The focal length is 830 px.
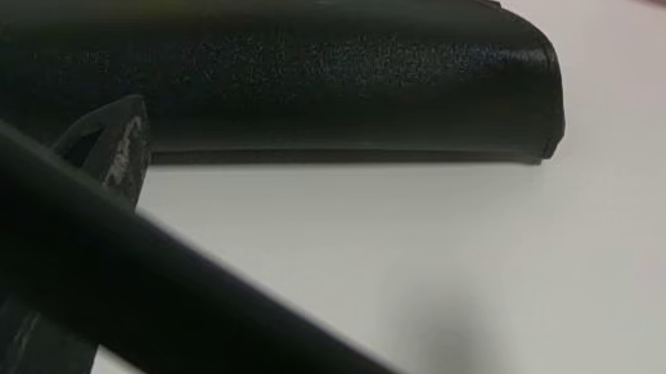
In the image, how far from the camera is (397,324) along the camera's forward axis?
0.200 metres

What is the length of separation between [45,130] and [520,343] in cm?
13.4

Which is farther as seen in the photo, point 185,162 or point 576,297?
point 185,162

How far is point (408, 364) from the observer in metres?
0.192

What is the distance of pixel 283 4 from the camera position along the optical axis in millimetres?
231

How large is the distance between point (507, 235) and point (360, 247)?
0.038 meters

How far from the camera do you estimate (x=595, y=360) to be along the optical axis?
190 millimetres

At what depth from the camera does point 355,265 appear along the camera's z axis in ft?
0.697

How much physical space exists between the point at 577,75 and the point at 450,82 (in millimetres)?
63

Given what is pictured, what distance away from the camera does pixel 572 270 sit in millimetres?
207

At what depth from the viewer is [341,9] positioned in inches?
8.90

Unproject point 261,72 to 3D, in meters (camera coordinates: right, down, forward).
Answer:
(-0.018, -0.030, 0.218)

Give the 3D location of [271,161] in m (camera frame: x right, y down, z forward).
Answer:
(-0.017, -0.008, 0.238)

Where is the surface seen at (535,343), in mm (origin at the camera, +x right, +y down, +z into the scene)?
(48, 37, 194)

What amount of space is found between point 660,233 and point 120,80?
0.148m

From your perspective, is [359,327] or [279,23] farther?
[279,23]

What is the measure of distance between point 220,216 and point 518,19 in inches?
3.87

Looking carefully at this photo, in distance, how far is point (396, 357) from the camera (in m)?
0.194

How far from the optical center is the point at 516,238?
215mm

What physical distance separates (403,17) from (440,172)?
4.4cm
